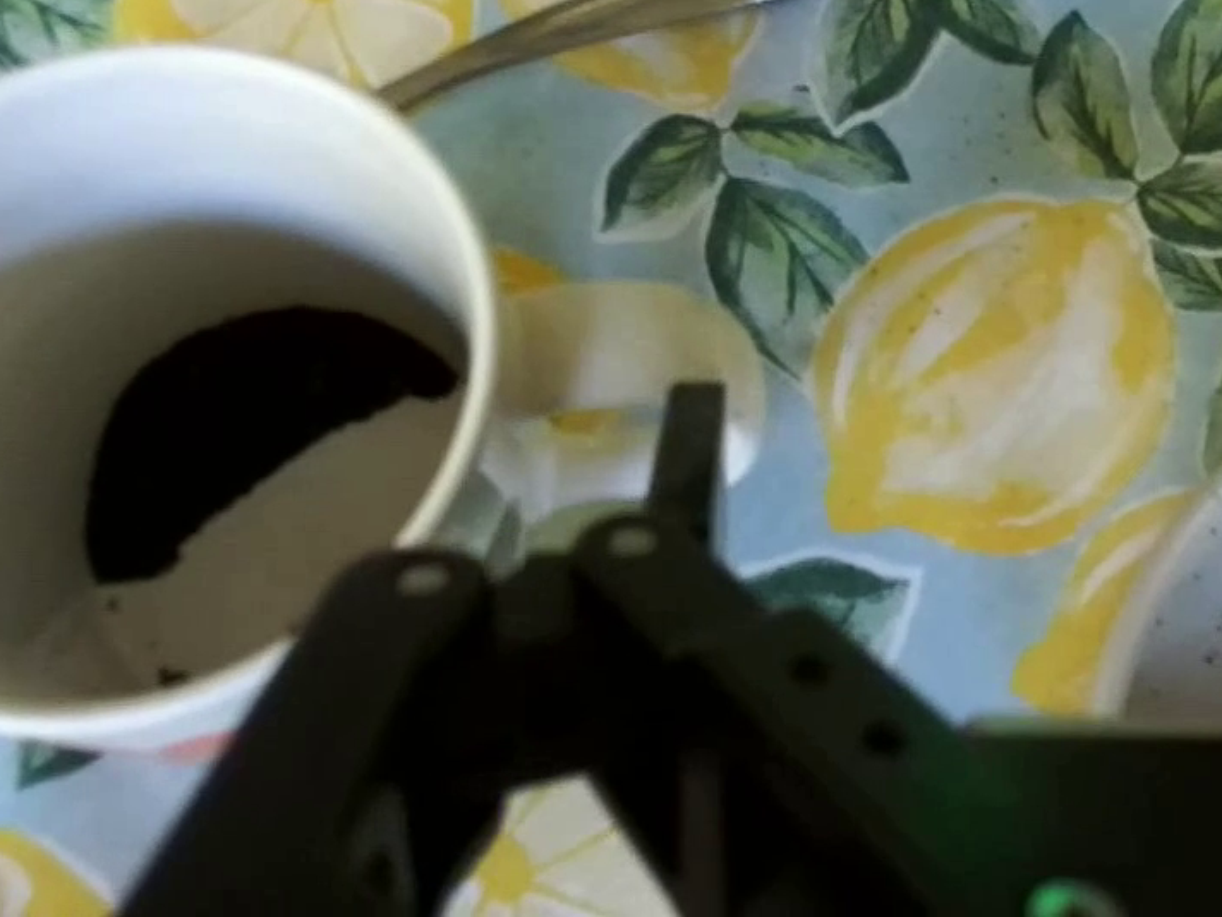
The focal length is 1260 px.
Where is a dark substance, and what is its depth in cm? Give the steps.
Location: (287, 373)
Edges: (190, 336), (274, 470)
Span in pixels = √((274 - 190)² + (470 - 336)²) = 158 px
Real span ≈ 2.8 cm
Depth = focal length · real span / span in pixels = 1260 · 2.8 / 158 = 22.3 cm
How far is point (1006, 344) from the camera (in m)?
0.260
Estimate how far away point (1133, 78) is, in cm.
28.9
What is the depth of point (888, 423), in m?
0.251
